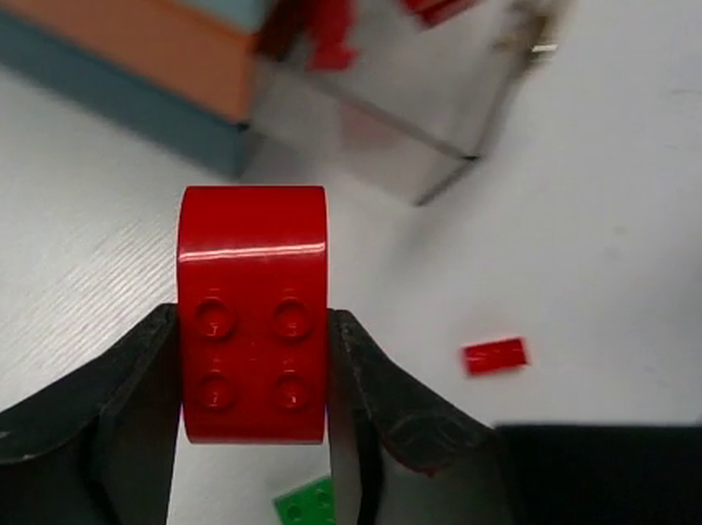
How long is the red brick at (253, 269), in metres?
About 0.057 metres
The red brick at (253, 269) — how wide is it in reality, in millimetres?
About 31 millimetres
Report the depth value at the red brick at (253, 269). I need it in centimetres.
About 13.3 centimetres
